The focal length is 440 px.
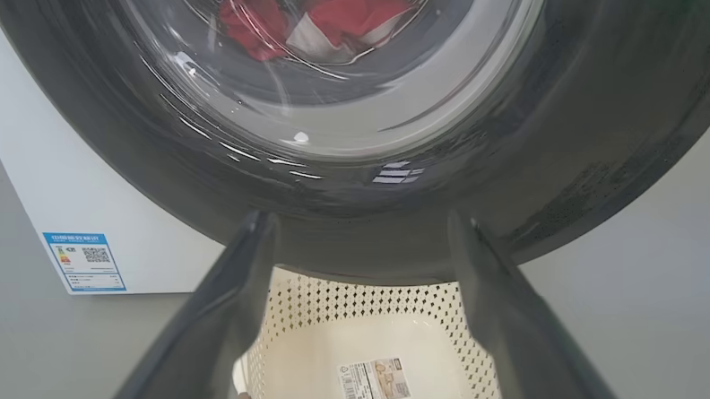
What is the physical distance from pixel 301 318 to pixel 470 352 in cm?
20.8

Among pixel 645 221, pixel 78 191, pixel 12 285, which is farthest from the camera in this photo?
pixel 645 221

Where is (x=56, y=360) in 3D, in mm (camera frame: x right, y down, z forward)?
(-352, 190, 537)

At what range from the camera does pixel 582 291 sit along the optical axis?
0.658 meters

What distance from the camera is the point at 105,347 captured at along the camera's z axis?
55.3 cm

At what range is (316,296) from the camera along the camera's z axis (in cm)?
56.6

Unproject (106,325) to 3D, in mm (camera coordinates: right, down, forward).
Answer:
(-312, 157, 572)

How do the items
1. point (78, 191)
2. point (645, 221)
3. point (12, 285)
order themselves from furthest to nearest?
1. point (645, 221)
2. point (12, 285)
3. point (78, 191)

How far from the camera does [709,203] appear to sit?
0.816m

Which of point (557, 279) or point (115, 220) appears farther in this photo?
point (557, 279)

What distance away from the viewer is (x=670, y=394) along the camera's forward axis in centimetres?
55.3

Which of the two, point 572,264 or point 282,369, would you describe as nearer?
point 282,369

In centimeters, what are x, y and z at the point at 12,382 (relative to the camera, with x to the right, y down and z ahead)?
(-38.8, 20.7, 51.4)

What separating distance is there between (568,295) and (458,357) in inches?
8.37

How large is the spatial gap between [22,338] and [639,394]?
2.477 feet

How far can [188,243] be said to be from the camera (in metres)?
0.527

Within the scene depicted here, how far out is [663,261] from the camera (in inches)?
27.95

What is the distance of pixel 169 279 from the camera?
57.3cm

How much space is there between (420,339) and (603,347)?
0.244 meters

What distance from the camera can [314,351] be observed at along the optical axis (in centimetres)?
56.5

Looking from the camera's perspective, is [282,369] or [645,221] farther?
[645,221]

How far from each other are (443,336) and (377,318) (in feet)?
0.282

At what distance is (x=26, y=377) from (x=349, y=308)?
37.9 cm
